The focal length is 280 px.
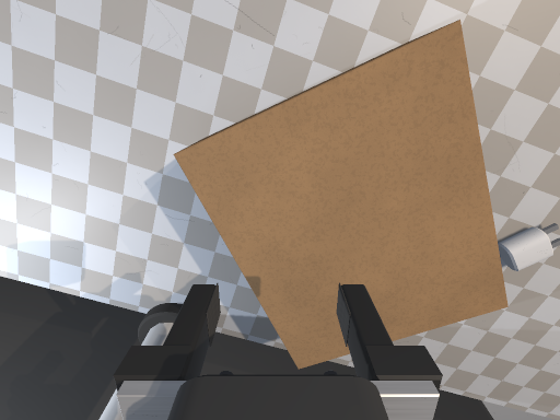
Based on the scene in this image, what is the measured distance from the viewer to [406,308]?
26.3 centimetres

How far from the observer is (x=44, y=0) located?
0.25 metres

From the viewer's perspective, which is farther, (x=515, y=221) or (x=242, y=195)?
(x=515, y=221)

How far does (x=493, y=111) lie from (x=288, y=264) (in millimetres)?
254

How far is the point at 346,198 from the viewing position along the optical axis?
0.22m

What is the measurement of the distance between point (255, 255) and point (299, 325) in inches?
3.50

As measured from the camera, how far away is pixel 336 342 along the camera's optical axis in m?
0.28

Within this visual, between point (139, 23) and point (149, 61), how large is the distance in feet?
0.10

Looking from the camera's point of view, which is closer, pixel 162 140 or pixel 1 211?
pixel 162 140

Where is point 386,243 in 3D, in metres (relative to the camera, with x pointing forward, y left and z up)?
(0.237, -0.091, -0.028)

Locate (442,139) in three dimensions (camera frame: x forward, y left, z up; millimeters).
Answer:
(204, -119, 52)

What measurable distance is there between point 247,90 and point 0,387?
65.2 centimetres

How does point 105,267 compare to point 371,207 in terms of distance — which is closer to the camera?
point 371,207

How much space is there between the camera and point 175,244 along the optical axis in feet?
1.11

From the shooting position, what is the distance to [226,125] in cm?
28.5

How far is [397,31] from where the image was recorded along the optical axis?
9.90 inches

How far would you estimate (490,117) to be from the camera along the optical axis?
279mm
